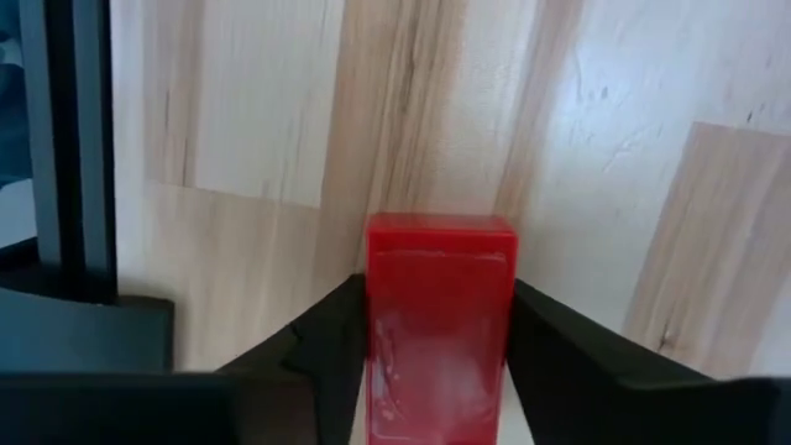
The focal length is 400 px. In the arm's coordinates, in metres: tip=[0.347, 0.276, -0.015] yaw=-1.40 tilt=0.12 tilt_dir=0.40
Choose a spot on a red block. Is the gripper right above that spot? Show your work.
Red block: at (439, 266)
Going straight down, the gripper lands at: (434, 293)
Gap right in the image ~ -0.001 m
Gap up in the image ~ 0.015 m
Image right, in the arm's axes = (cos(yaw), sin(yaw)) = (cos(-1.40), sin(-1.40)) = (0.170, -0.985)
Image up, in the arm's axes = (-sin(yaw), cos(yaw)) = (0.985, 0.170)
Move = gap right * image right + gap up * image up = -0.001 * (0.170, -0.985) + 0.015 * (0.985, 0.170) = (0.015, 0.004) m
Goal = tip + move = (0.347, 0.276) + (0.015, 0.004) = (0.362, 0.280) m
Distance to move = sqrt(0.015**2 + 0.004**2) = 0.016 m
Lined up (within 0.02 m)? 0.016 < 0.02, so yes
